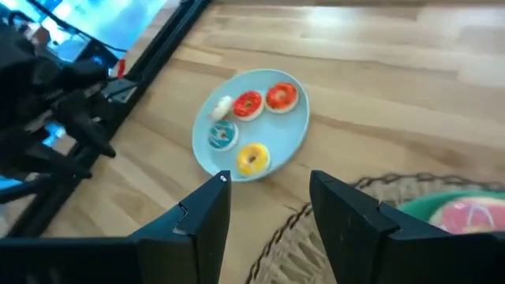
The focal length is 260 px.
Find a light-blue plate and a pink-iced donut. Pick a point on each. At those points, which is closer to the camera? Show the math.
Light-blue plate: pixel (284, 130), depth ~ 35.4 cm
Pink-iced donut: pixel (465, 217), depth ~ 20.4 cm
Comparison: 20.4 < 35.4
Answer: pink-iced donut
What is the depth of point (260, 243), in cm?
30.2
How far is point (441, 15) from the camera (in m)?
0.339
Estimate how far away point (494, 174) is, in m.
0.241
